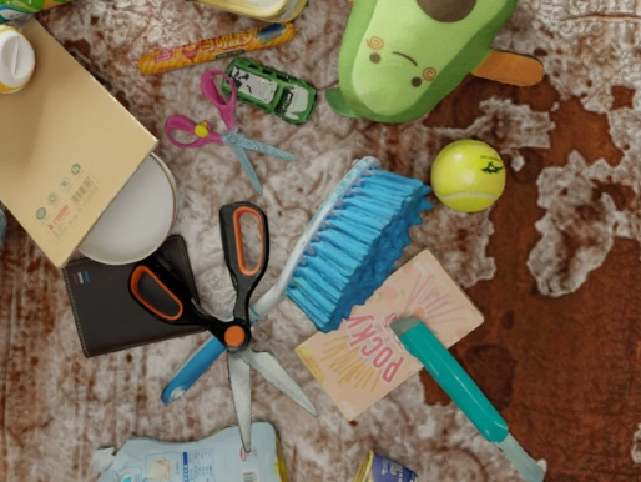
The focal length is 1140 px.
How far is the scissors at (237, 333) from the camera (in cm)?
103.1
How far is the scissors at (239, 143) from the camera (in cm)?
105.7
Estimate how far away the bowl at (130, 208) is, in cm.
106.8
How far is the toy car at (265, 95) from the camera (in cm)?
105.7
